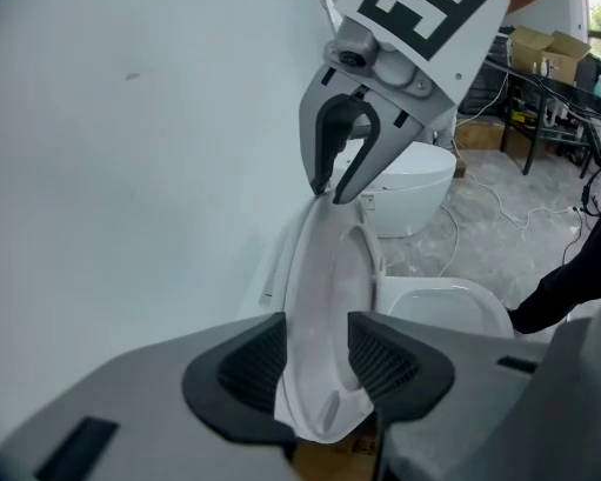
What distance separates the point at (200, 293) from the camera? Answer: Approx. 12 inches
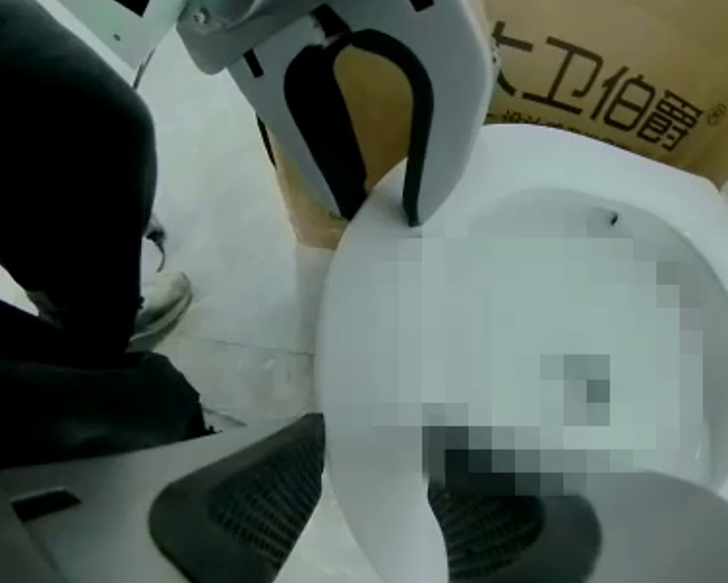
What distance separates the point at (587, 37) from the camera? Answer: Approx. 7 inches
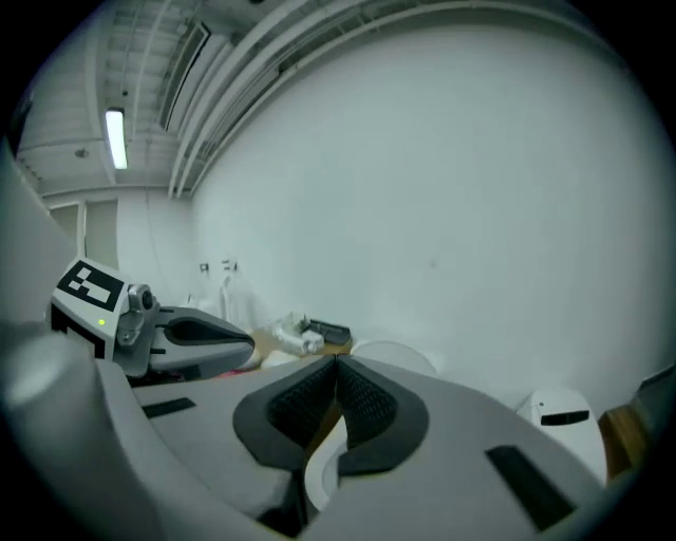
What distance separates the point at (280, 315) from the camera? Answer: Approx. 47 inches
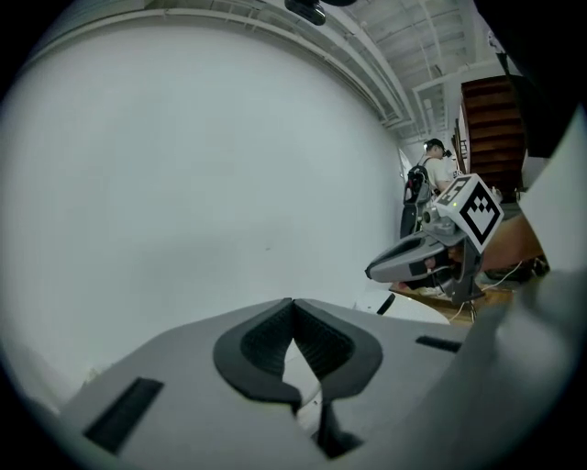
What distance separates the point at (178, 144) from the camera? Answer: Approx. 14 inches
